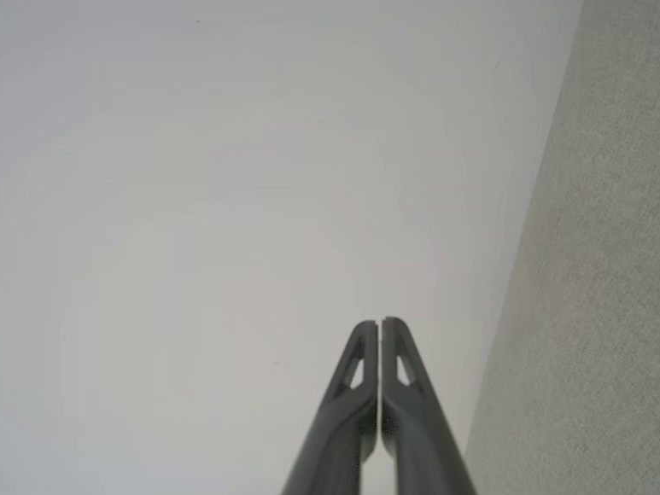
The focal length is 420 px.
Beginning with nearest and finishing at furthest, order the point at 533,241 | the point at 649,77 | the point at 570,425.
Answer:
the point at 649,77, the point at 570,425, the point at 533,241

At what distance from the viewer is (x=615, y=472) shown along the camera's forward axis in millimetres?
212

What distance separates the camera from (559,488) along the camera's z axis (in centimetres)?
27.7

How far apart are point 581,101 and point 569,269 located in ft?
0.394

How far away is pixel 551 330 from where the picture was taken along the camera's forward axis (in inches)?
12.10

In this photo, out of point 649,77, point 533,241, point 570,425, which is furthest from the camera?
point 533,241

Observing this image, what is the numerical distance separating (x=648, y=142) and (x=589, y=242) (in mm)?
75

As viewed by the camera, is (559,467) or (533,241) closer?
(559,467)

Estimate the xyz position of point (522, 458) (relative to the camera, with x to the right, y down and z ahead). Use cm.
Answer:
(17.1, 18.8, 35.5)

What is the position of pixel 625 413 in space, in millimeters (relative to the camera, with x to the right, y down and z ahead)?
(156, 88, 206)

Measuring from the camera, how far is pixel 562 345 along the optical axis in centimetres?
28.6

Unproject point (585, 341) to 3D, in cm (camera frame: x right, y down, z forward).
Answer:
(16.1, 6.0, 25.1)

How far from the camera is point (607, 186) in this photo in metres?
0.237

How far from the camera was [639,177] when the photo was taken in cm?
20.6

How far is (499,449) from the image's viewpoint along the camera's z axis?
1.413 feet

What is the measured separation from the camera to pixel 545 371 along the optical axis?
317 millimetres

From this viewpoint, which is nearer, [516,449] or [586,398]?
[586,398]

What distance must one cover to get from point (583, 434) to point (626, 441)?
0.045 metres

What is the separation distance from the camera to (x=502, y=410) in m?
0.426

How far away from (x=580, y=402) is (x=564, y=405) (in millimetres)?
22

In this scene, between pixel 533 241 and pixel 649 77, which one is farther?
pixel 533 241

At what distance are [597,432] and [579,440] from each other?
0.083 feet

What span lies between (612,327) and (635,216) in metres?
0.064
